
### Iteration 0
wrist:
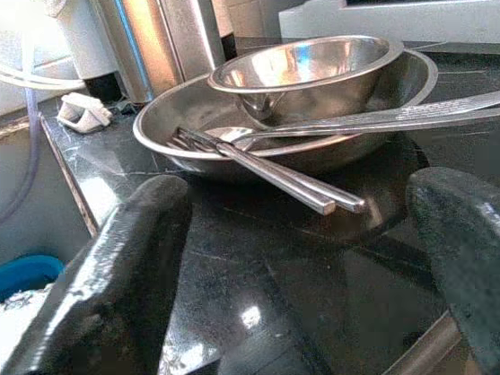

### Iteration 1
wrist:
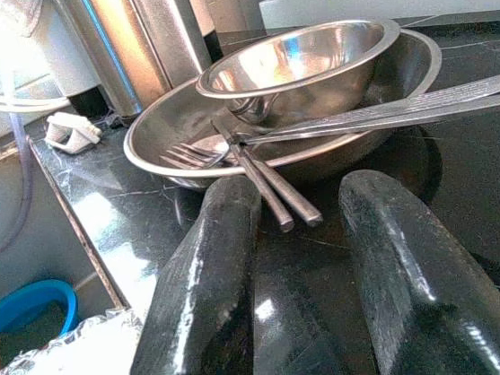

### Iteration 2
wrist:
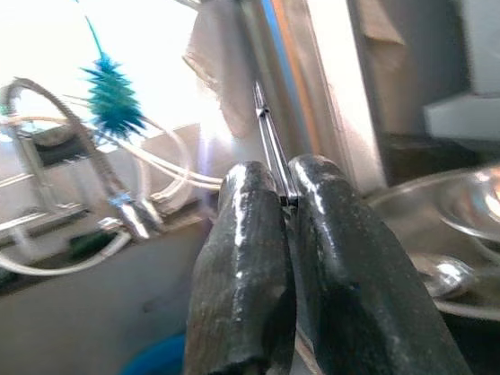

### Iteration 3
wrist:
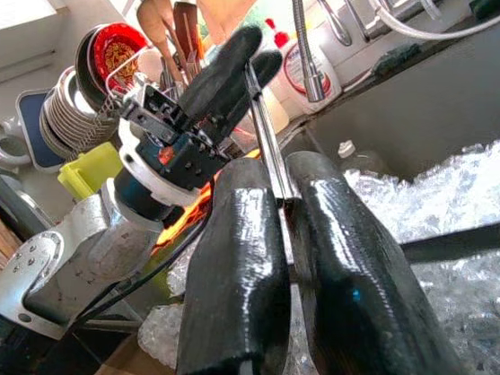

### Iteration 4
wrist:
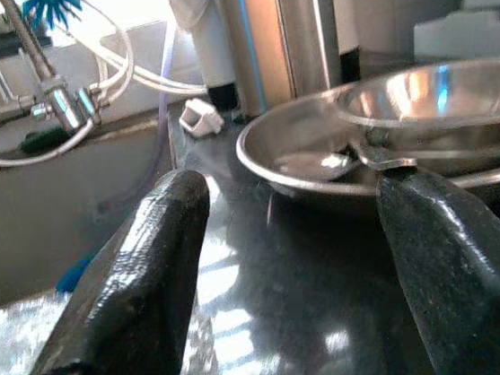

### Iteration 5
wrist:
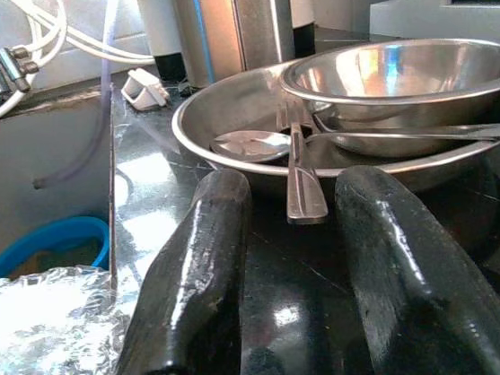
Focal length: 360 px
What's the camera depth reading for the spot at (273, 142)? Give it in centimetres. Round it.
20 centimeters
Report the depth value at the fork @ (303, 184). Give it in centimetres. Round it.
12 centimeters
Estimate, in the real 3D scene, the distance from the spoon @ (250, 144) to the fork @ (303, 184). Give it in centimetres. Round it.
9 centimeters
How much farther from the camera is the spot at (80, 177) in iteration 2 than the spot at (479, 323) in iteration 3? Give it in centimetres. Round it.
41 centimeters
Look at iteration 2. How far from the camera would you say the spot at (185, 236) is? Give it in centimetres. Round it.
52 centimeters
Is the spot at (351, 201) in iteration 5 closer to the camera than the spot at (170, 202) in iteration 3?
yes
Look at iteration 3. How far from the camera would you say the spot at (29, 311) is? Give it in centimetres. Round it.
25 centimeters
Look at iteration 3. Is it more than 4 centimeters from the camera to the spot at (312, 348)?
yes
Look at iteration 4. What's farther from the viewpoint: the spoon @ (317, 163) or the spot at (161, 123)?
the spot at (161, 123)
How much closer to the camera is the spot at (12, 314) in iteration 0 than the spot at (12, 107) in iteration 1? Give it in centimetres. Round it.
30 centimeters
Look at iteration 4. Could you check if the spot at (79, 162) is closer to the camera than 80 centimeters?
yes
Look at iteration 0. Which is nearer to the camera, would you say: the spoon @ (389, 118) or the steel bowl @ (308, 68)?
the spoon
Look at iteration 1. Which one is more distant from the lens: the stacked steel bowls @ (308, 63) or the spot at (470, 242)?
the stacked steel bowls @ (308, 63)
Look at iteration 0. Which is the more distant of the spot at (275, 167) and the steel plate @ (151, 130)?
the steel plate @ (151, 130)
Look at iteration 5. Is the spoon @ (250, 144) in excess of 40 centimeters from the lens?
no
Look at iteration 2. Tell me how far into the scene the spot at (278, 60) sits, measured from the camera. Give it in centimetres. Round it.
34 centimeters
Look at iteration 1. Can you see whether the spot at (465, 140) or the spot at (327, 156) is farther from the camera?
the spot at (465, 140)
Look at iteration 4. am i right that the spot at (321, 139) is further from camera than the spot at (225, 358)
yes
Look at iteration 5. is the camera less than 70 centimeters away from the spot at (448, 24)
yes
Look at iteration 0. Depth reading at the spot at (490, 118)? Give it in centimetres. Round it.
11 centimeters
